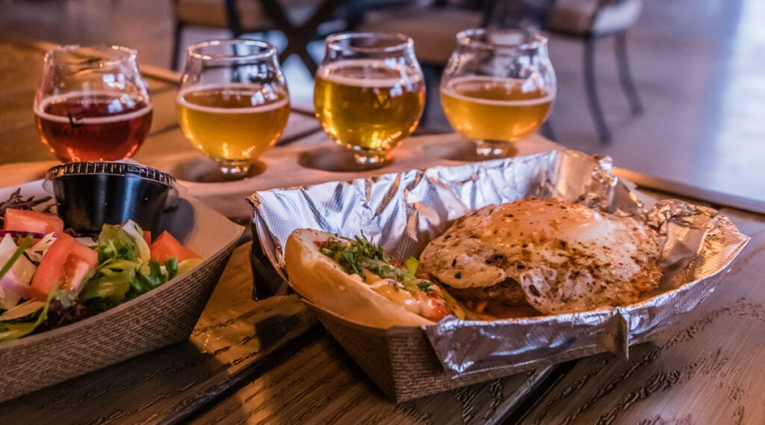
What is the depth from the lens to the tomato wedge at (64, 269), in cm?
47.4
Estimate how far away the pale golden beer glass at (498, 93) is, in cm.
69.0
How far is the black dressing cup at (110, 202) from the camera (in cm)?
52.3
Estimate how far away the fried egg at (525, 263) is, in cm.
53.8
